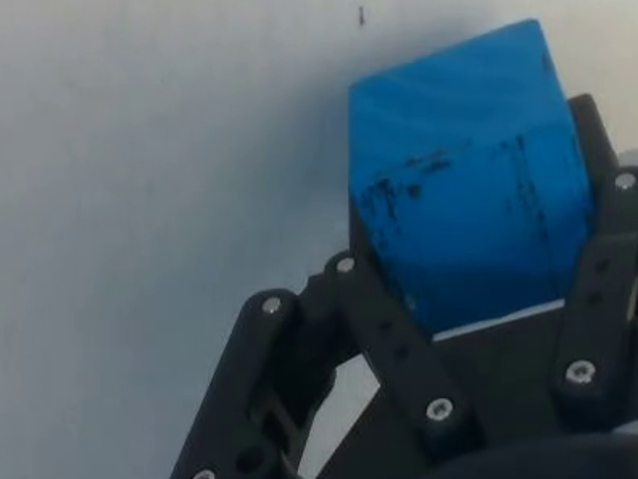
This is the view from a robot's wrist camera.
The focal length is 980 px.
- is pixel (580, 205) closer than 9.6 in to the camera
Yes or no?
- yes
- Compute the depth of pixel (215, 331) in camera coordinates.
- About 13.3 in.
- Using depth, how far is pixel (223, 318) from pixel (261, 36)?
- ~4.0 in
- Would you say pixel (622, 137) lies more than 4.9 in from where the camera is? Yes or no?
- yes
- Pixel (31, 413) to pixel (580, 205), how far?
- Close to 9.7 in.
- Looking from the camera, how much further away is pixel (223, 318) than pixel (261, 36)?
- About 2.2 in.
